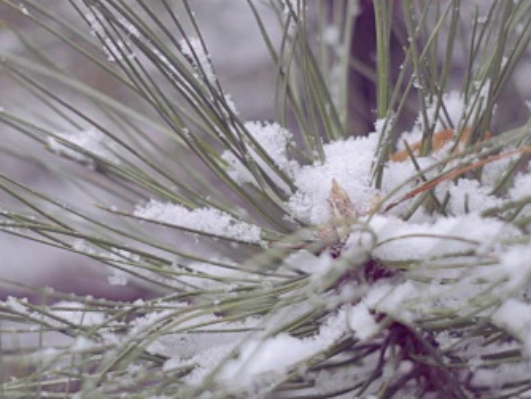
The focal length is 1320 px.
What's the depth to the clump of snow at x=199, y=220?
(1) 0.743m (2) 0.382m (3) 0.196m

2

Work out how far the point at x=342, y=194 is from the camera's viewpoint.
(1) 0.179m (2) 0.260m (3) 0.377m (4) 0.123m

3

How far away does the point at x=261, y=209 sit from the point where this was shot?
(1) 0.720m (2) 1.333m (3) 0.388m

3

